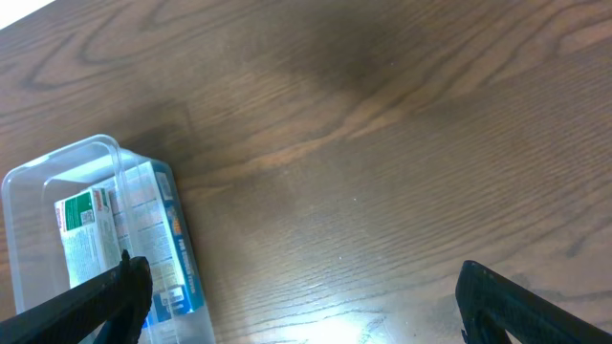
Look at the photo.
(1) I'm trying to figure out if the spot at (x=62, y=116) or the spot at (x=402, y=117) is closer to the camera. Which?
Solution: The spot at (x=402, y=117)
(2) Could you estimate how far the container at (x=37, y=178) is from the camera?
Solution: 31.2 centimetres
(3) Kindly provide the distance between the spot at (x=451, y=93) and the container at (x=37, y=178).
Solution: 43.2 centimetres
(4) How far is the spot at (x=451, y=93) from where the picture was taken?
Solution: 32.0 centimetres
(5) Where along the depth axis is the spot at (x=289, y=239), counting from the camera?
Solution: 33.5 centimetres
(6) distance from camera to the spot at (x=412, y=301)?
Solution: 30.5 centimetres
